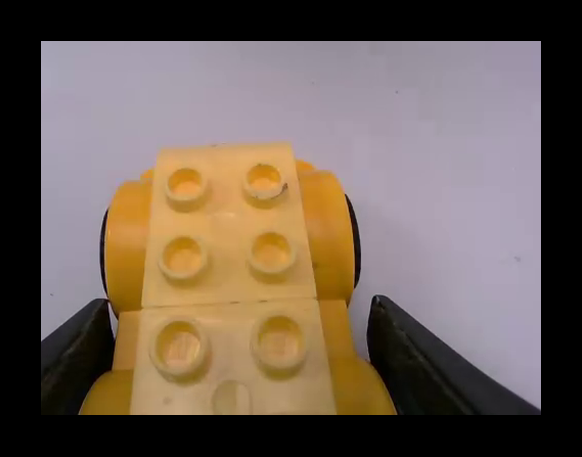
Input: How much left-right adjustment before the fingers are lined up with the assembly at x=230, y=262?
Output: 2 mm left
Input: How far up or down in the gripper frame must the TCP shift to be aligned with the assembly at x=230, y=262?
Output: 27 mm up
